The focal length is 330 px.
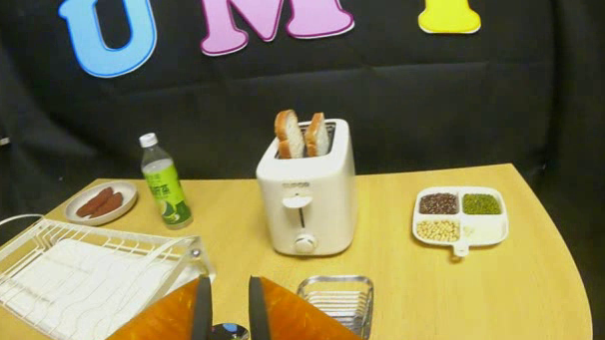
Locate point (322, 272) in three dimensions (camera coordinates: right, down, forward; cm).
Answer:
(3.4, 16.6, 44.3)

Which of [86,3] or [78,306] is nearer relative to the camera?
[78,306]

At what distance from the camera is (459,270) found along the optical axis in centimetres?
39.0

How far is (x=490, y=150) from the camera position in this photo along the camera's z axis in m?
0.751

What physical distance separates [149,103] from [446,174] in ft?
2.407

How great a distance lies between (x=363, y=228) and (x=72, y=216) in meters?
0.657

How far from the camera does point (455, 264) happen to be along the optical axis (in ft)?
1.322

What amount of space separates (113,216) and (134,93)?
374mm

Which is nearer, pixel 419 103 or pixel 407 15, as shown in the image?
pixel 407 15

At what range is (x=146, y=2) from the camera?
2.049 feet

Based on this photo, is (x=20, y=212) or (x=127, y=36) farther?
(x=20, y=212)

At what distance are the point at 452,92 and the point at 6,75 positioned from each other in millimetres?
1377

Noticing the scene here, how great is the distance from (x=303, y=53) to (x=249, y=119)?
219 millimetres

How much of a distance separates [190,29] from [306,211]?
0.555m

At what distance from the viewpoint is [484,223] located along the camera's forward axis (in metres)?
0.445

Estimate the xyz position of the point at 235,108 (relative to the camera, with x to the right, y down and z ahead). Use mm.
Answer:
(-156, -167, 744)

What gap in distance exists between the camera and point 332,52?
668mm

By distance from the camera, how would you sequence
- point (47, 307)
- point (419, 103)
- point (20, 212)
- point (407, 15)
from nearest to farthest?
point (47, 307)
point (407, 15)
point (419, 103)
point (20, 212)

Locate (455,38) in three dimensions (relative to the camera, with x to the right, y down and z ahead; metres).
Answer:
(0.367, -0.326, 0.632)

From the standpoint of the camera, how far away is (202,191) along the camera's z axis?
0.754 m

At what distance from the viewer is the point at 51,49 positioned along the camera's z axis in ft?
2.267

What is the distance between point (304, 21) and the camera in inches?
25.12

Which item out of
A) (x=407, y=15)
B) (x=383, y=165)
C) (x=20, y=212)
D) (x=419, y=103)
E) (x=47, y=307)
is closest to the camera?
(x=47, y=307)
